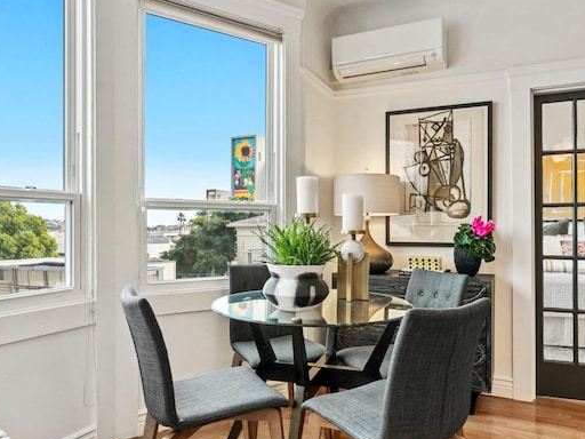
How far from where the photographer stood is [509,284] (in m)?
3.05

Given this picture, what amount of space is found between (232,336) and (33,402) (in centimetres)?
96

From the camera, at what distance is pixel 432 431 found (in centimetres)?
138

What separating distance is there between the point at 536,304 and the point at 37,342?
2993 millimetres

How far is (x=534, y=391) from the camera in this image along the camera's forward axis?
2.98 metres

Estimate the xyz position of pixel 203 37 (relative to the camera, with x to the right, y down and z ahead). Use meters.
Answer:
(-0.54, -1.13, 2.86)

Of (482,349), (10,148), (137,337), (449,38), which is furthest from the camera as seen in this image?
(449,38)

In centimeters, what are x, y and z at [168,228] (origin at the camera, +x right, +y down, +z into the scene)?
(-72, 5, 270)

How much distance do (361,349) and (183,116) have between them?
1.71 meters

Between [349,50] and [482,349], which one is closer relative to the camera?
[482,349]

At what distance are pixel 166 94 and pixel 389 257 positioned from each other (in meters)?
1.80

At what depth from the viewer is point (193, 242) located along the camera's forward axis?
2.80 metres

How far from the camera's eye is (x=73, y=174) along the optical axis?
2315mm

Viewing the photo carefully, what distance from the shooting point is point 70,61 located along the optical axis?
7.61ft

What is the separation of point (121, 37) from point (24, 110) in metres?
0.64

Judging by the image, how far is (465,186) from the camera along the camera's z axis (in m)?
3.22

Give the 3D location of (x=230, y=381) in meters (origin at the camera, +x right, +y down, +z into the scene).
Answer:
(-0.25, 0.66, 1.87)

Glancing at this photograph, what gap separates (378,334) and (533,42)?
2.26m

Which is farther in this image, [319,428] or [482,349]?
[482,349]

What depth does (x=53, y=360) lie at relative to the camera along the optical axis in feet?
7.08

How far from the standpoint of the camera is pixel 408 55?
3235mm

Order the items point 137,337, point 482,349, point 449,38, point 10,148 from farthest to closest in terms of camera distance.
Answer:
point 449,38
point 482,349
point 10,148
point 137,337

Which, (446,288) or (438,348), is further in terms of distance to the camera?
(446,288)
